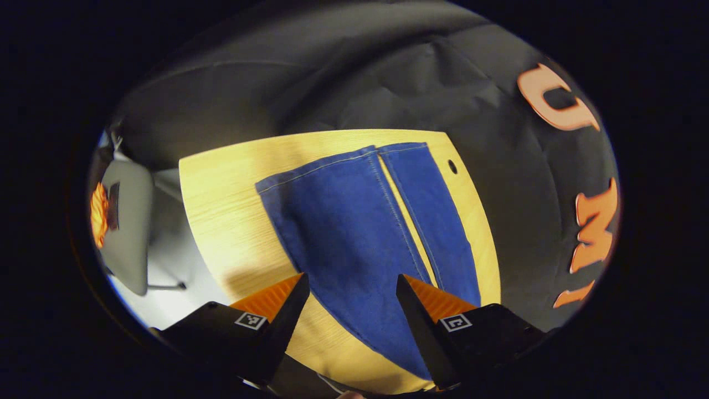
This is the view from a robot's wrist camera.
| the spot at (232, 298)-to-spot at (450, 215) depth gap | 10.4 inches. |
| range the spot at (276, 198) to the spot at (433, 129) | 26.9 inches. |
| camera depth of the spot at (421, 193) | 13.2 inches. |
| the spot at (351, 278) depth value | 7.9 inches. |
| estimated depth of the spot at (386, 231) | 10.0 inches. |
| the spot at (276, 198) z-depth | 7.0 inches. |
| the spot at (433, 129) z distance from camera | 24.2 inches. |
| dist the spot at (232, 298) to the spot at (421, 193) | 14.0 inches. |
